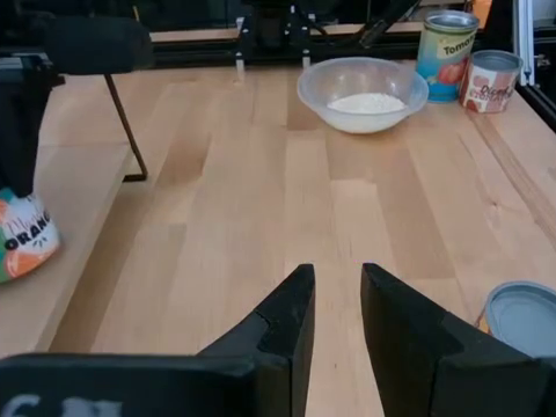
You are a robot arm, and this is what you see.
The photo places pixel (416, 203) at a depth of 36.1 centimetres.
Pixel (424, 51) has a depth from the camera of 46.7 centimetres.
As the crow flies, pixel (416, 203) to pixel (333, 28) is 46.8 centimetres.
